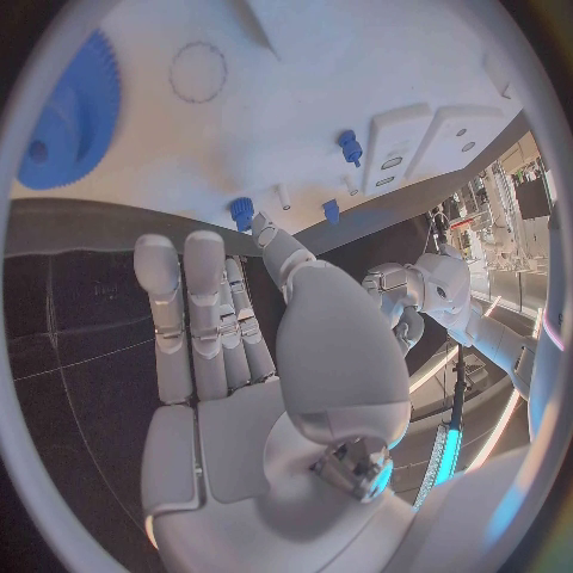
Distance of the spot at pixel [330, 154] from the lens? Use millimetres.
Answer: 117 millimetres
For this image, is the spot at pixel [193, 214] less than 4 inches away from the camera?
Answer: No
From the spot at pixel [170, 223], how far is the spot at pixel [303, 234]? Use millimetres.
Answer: 252 millimetres
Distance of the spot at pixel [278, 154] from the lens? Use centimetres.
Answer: 10.5 centimetres
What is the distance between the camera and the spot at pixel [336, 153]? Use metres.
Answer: 0.117 metres
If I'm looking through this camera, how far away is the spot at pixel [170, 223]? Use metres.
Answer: 0.133 metres
